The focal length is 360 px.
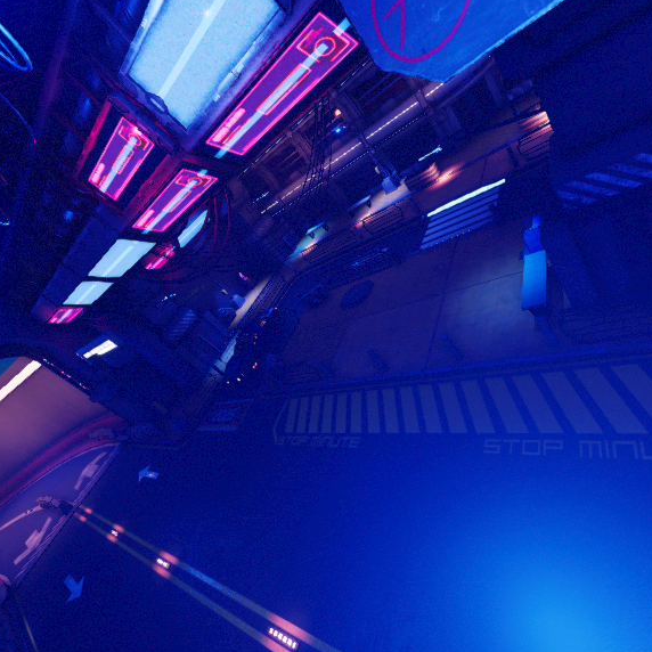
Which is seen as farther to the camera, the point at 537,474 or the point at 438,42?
the point at 537,474

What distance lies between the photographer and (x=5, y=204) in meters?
12.3

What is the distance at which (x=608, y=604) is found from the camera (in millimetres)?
6213

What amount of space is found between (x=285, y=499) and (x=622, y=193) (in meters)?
12.7

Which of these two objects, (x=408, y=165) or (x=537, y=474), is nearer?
(x=537, y=474)

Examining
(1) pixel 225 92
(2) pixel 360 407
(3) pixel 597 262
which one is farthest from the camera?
(2) pixel 360 407

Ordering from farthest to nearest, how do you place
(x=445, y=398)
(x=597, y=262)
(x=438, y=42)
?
(x=445, y=398) > (x=597, y=262) > (x=438, y=42)

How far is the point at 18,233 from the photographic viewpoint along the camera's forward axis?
14101mm

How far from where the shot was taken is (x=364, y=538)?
9.77 m

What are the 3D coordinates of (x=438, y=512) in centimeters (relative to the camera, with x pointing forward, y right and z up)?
(901, 271, -451)

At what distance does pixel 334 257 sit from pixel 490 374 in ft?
57.0

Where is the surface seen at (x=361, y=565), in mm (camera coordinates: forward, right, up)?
(9302, 887, -5994)

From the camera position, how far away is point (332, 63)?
6.67 meters

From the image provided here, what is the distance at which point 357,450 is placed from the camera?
1205 centimetres

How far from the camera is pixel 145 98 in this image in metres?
7.13

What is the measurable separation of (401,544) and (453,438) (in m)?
2.98

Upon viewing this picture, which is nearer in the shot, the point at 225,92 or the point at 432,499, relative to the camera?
the point at 225,92

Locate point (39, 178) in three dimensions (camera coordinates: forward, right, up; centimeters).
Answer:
(1140, -921, 474)

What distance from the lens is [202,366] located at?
25.9 metres

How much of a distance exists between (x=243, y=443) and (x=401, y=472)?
8.78 m

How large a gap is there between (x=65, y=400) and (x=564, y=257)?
38.1 metres

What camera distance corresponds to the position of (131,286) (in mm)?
23491

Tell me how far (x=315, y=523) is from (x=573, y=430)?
743 cm
